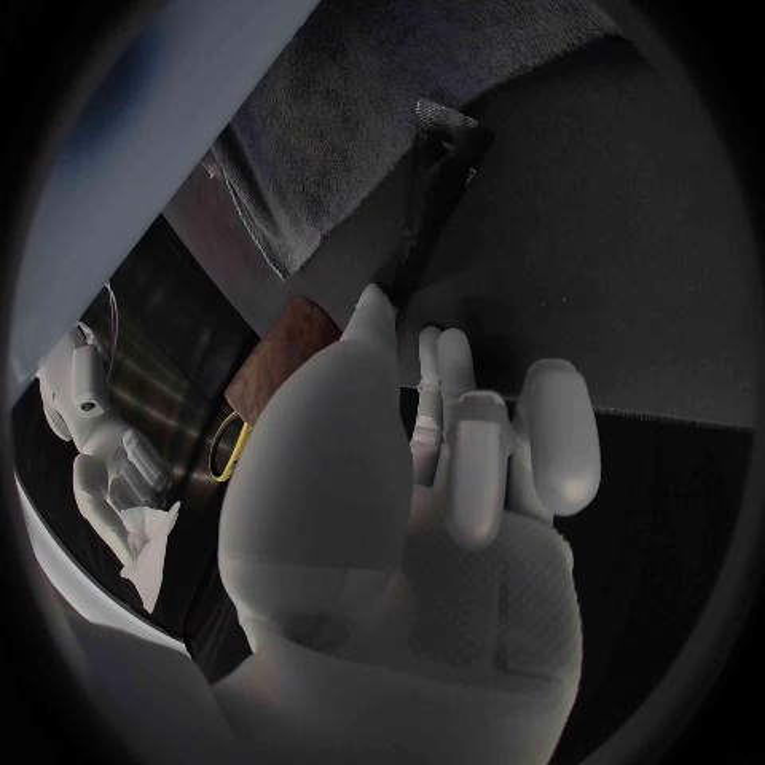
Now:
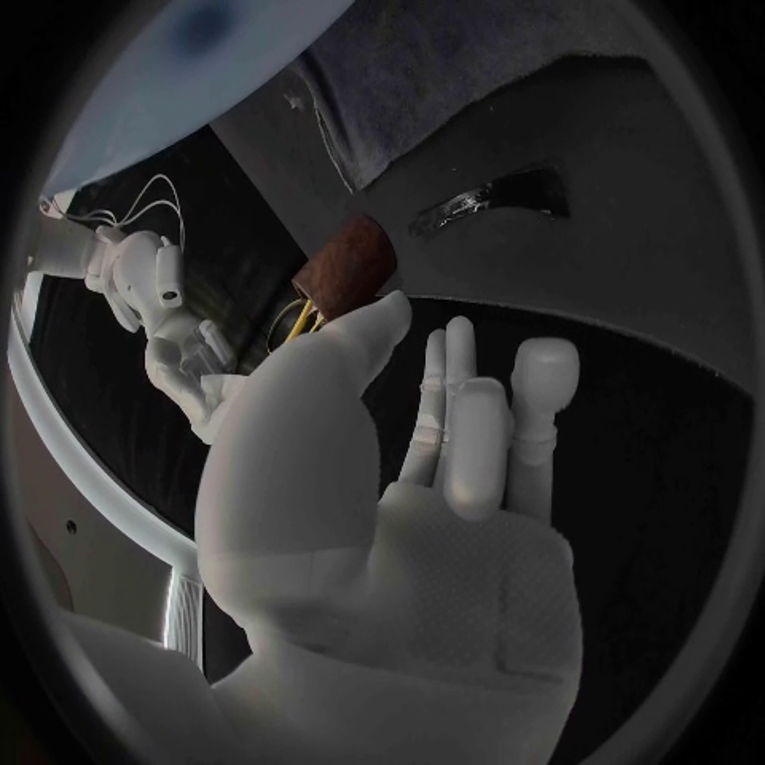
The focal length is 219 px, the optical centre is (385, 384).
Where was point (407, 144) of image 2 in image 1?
[340, 208]
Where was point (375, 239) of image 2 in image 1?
[318, 330]
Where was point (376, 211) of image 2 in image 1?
[317, 294]
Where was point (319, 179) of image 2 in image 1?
[252, 258]
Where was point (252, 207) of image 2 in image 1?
[203, 281]
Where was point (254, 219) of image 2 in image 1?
[205, 293]
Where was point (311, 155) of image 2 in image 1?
[239, 231]
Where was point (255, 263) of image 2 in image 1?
[209, 341]
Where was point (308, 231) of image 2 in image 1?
[253, 312]
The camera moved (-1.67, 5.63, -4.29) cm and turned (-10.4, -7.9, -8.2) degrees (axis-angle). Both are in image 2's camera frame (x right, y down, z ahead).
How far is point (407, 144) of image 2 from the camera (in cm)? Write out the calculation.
In image 1: (340, 208)
Lens distortion: too large to triangulate
Depth by eye ≈ 14.2 cm
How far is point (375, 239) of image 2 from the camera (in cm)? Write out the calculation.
In image 1: (318, 330)
Lens distortion: too large to triangulate
Depth by eye ≈ 25.9 cm
